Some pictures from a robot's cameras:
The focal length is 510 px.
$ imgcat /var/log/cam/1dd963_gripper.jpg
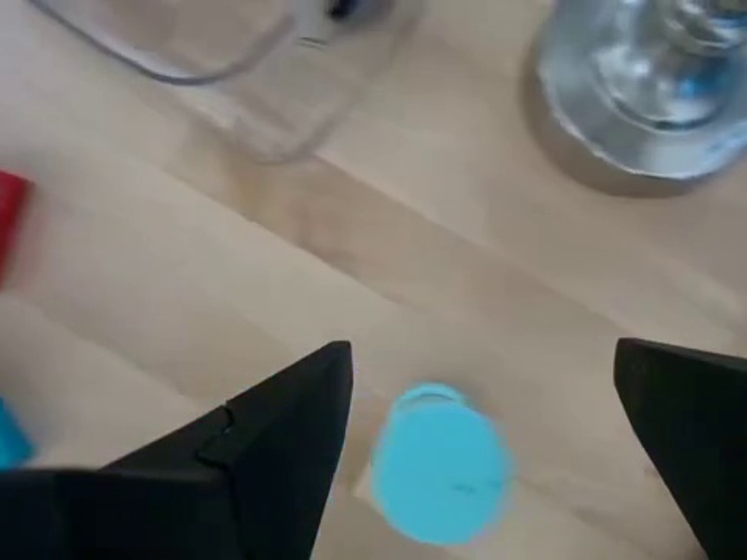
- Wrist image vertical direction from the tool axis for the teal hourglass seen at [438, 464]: down
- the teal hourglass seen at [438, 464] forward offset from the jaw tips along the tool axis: 3.2 cm
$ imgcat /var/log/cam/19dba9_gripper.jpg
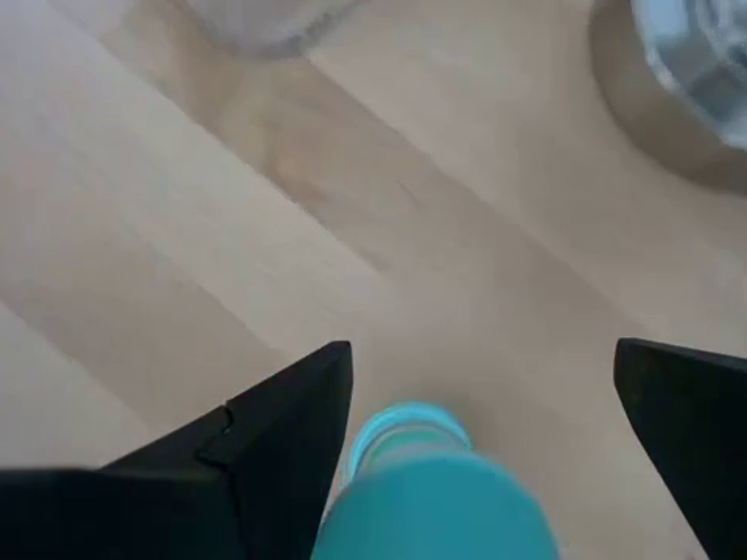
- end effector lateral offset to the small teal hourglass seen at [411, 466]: left by 1.6 cm
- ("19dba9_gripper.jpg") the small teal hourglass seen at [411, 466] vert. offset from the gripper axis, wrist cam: down by 0.4 cm
